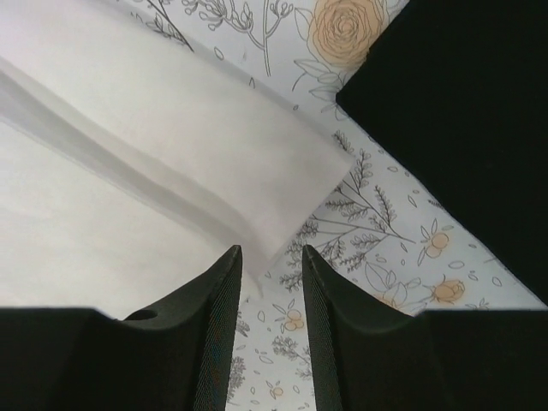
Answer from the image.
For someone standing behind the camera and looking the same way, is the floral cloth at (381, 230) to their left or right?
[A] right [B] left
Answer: A
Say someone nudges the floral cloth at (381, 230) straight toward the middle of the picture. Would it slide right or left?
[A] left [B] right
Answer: A
